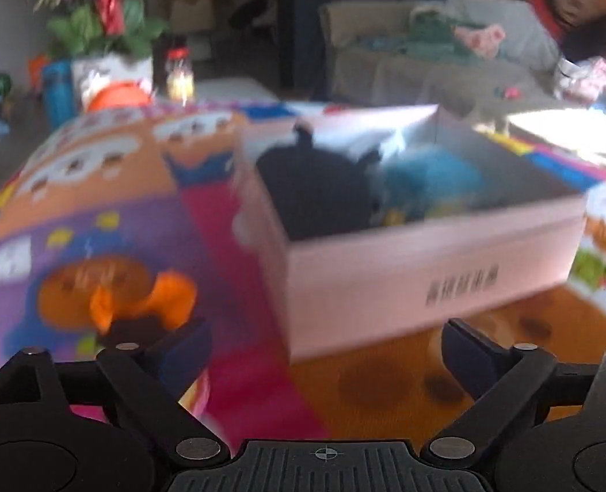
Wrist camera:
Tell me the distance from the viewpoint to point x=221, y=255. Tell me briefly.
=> Depth: 30.5 centimeters.
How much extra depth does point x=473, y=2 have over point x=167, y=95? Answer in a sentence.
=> That's about 51.1 centimeters.
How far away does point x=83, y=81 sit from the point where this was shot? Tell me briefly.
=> Estimated at 93.3 centimeters.
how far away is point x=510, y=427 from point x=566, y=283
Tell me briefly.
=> ~24.3 centimeters
